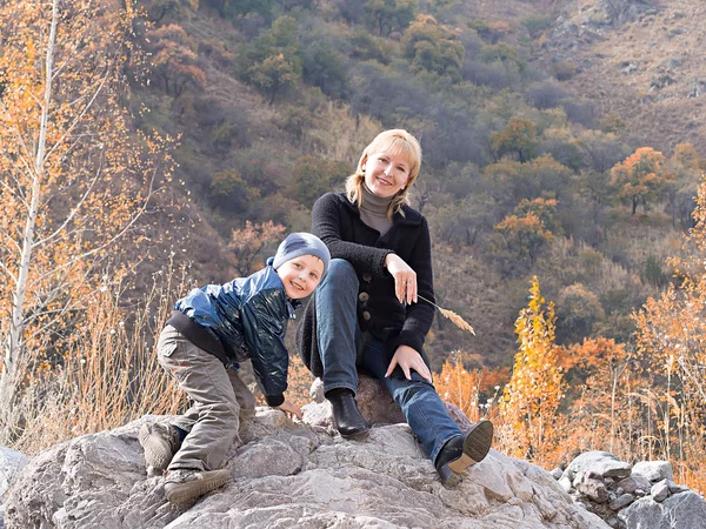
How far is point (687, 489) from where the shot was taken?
3.87 m

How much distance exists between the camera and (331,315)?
2783 millimetres

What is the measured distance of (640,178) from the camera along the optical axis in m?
29.5

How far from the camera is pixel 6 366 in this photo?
18.8 feet

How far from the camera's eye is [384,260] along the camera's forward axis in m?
2.92

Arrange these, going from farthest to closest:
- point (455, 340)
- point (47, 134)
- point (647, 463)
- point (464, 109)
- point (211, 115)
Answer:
point (464, 109) → point (211, 115) → point (455, 340) → point (47, 134) → point (647, 463)

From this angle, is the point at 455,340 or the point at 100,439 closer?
the point at 100,439

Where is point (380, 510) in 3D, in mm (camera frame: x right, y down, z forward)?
(81, 723, 2344)

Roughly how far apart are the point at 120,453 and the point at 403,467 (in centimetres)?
92

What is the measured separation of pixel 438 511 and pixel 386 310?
857 mm

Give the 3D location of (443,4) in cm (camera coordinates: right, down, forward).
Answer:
(496, -1435, 4397)

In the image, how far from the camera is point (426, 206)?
27.0m

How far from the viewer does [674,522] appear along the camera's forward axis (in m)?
3.69

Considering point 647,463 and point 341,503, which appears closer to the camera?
point 341,503

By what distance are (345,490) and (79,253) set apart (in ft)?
20.1

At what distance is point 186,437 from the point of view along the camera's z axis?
2.43 meters

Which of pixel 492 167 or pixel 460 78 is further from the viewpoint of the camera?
pixel 460 78

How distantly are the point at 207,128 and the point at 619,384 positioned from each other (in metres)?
17.5

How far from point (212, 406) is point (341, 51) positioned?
1333 inches

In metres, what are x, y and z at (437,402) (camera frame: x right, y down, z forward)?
(0.29, 0.48, 2.79)

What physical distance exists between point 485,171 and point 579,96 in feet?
42.0

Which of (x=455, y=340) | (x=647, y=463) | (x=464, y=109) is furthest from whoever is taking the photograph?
(x=464, y=109)

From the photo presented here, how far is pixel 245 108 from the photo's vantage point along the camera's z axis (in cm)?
2823
